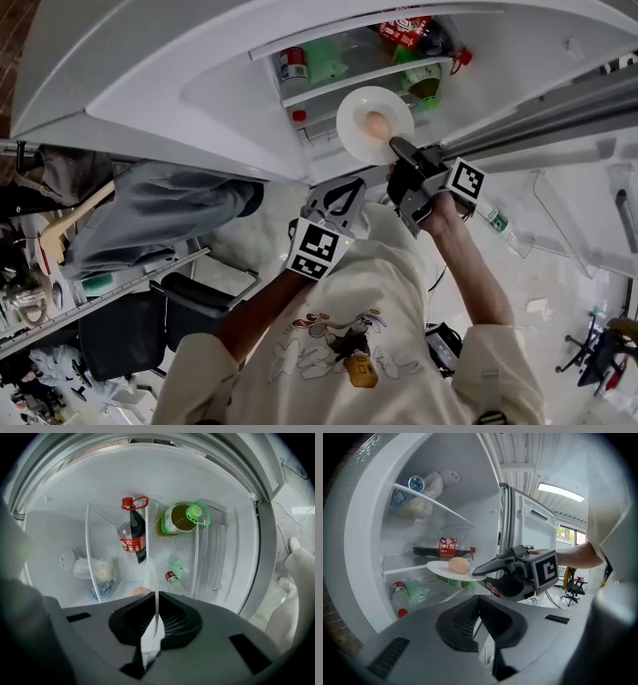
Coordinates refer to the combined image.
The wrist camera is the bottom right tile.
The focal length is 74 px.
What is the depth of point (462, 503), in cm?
44.1
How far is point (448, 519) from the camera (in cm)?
49.5
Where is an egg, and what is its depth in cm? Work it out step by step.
Pixel: (459, 565)
Edges: (448, 564), (471, 566)
Size in the image = √((471 − 448)² + (566 − 564)²) = 23 px
Actual size ≈ 5.5 cm
Distance from the camera = focal length × actual size ÷ size in the image = 74 × 5.5 ÷ 23 = 17.7 cm
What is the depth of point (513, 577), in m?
0.164
